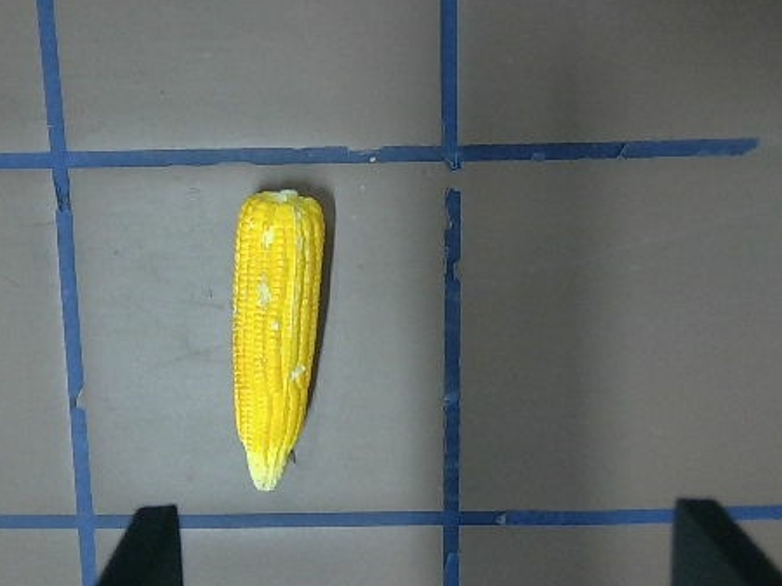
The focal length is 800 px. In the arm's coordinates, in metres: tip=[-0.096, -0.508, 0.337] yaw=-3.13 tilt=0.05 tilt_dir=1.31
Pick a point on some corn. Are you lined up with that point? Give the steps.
Corn: at (280, 228)
Where the gripper would land: (385, 238)
Error right in the picture ≈ -0.061 m
Error up in the picture ≈ 0.012 m
Picture right, in the arm's axes = (cos(yaw), sin(yaw)) = (cos(-3.13), sin(-3.13)) = (-1.000, -0.012)
Picture up, in the arm's axes = (-sin(yaw), cos(yaw)) = (0.012, -1.000)
Move = error right × picture right + error up × picture up = -0.061 × (-1.000, -0.012) + 0.012 × (0.012, -1.000) = (0.061, -0.011) m
Goal = tip + move = (-0.096, -0.508) + (0.061, -0.011) = (-0.035, -0.519) m
Distance to move = √(0.061² + (-0.011)²) = 0.062 m
Lined up (within 0.02 m)? 0.062 ≥ 0.02, so no
